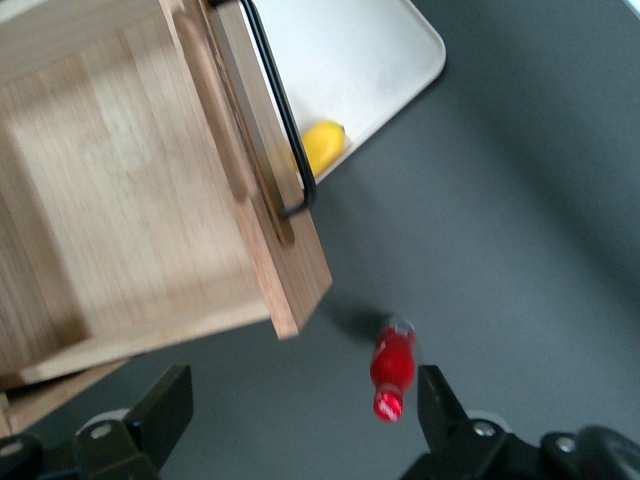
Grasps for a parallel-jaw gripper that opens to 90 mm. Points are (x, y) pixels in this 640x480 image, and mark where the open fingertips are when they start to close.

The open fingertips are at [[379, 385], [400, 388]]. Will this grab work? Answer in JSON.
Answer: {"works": false, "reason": "too_narrow"}

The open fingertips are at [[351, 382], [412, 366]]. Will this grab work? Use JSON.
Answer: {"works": false, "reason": "slips"}

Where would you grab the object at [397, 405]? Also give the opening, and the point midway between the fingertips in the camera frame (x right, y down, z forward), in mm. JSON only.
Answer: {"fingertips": [[365, 383], [414, 390]], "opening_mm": 50, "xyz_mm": [68, 152, 399]}

